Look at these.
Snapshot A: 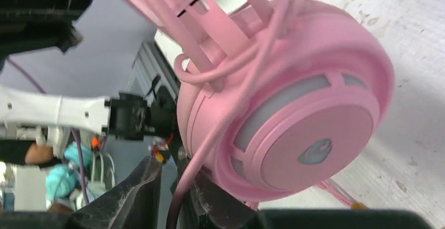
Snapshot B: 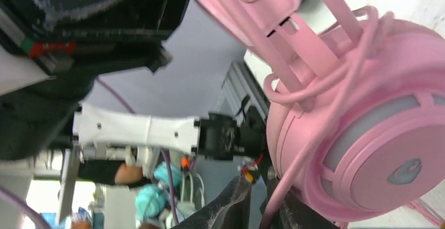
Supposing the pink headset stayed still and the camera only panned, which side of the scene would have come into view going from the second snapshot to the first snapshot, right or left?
right
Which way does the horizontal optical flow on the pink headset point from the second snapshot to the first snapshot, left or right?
left
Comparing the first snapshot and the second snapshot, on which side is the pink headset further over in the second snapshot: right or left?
right
